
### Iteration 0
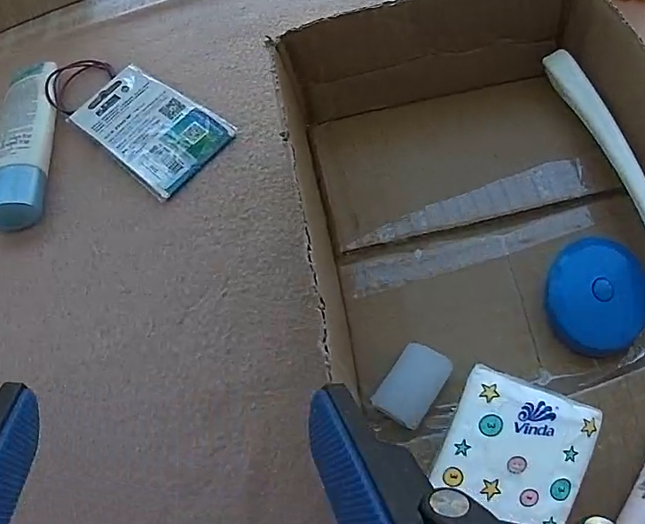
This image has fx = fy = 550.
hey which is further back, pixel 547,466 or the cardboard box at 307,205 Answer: cardboard box at 307,205
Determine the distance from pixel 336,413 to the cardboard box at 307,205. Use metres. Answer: 0.107
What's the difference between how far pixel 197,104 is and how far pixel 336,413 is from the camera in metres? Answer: 0.211

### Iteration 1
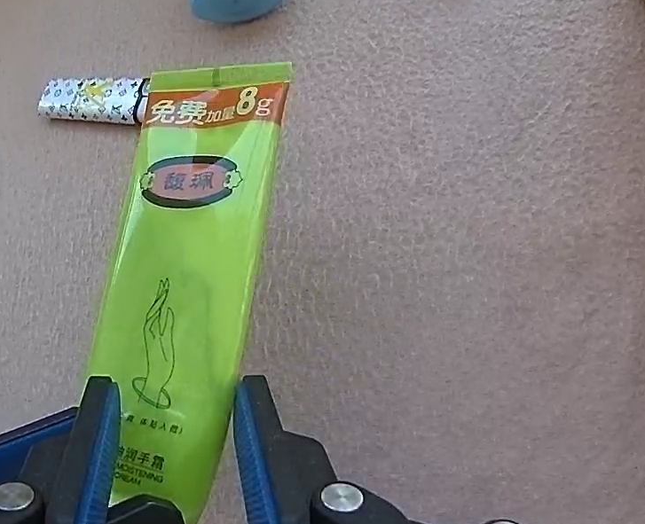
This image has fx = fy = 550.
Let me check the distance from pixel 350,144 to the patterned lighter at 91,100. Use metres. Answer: 0.125
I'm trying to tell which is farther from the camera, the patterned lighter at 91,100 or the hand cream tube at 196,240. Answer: patterned lighter
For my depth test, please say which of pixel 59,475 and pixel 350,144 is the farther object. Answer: pixel 350,144
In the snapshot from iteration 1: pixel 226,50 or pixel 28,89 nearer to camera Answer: pixel 226,50
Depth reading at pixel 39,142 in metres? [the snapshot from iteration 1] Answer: 0.248
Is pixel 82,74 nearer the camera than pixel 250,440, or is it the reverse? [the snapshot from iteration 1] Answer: pixel 250,440
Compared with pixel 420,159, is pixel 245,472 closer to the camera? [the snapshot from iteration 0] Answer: Yes
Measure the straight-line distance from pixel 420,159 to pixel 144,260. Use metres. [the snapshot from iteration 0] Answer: 0.149
